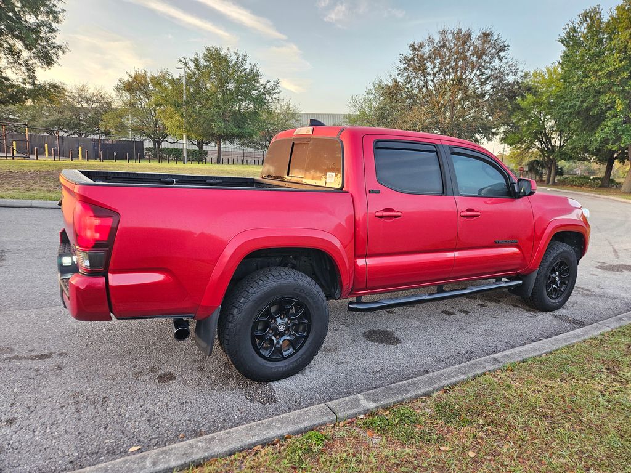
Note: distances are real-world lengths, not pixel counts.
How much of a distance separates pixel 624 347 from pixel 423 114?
26268 mm

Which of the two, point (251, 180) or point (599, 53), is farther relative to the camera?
point (599, 53)

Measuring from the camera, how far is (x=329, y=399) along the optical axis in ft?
9.02

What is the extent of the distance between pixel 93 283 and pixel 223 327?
854 mm

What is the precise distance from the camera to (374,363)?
330 cm

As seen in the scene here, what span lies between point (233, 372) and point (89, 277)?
51.7 inches

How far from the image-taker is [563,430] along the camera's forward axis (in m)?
2.36

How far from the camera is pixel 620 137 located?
25406 mm

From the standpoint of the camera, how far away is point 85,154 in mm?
37469

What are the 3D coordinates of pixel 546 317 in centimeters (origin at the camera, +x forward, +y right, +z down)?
(450, 268, 94)

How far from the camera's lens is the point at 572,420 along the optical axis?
96.6 inches

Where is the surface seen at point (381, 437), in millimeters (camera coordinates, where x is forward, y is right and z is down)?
(2264, 383, 1174)

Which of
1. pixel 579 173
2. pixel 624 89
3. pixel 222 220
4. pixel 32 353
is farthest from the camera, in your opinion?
pixel 579 173

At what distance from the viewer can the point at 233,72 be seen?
4031 centimetres

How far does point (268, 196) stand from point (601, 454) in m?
2.49

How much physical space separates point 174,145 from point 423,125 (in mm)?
45137

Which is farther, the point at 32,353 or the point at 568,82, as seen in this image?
the point at 568,82

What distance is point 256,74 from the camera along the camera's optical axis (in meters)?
40.8

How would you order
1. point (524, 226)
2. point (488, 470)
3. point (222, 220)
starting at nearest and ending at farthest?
point (488, 470) < point (222, 220) < point (524, 226)

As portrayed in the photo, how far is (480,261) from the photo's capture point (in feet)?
12.7

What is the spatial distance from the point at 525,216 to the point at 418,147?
1.50 meters

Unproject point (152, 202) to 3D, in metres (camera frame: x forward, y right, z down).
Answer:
(2.32, -0.98, -0.20)
